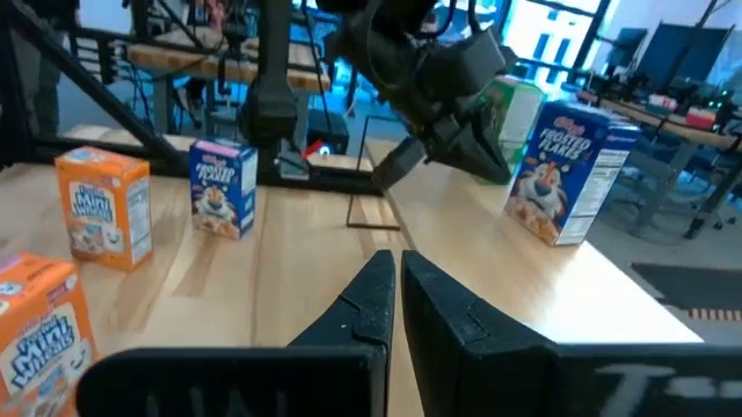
In standard image coordinates, is the x value of the orange box at pixel (101, 177) greater than half the image width?
1. no
2. yes
Answer: 1
Which half of the picture (left or right) would you mask so that the part of the green box at pixel (511, 96) stays visible?
1. right
2. left
Answer: 2
Is the blue cereal box at pixel (583, 137) farther from the left or right edge of the photo?
1. right
2. left
Answer: 2
